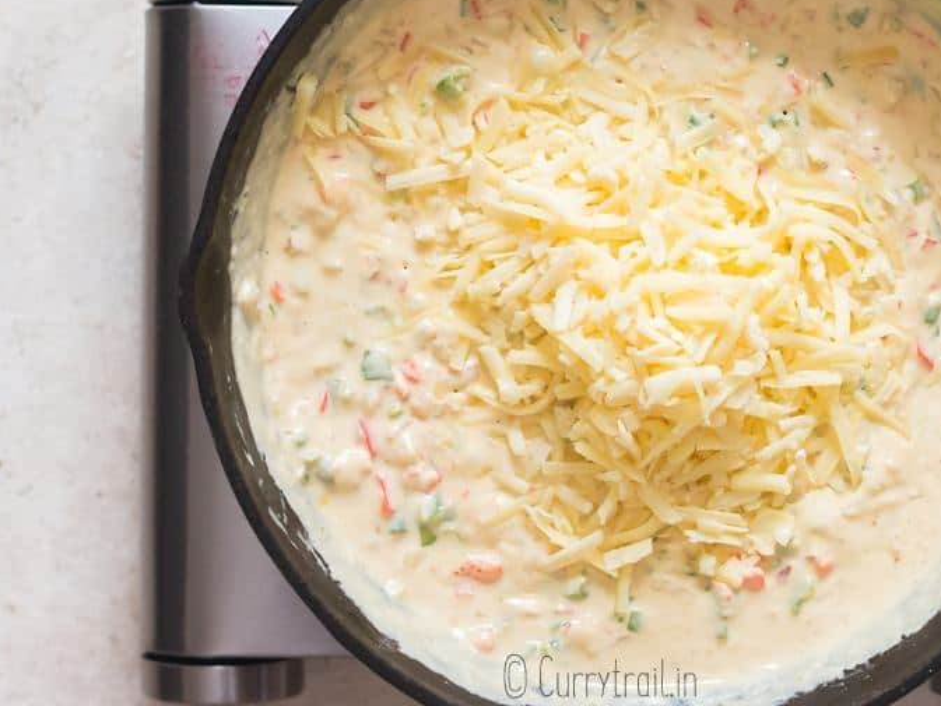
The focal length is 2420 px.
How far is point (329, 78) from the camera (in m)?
0.71
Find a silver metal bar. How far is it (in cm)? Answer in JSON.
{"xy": [185, 470], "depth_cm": 74.2}
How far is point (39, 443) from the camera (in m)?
0.79
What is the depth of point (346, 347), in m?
0.71
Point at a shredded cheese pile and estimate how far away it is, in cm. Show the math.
Location: (648, 290)
Edge pixels: (434, 53), (841, 487)
Size in the image = √((841 - 434)² + (487 - 53)²) = 595 px
Physical size ≈ 17.4 cm
Distance = focal length × physical size / size in the image = 2420 × 17.4 / 595 = 70.8 cm
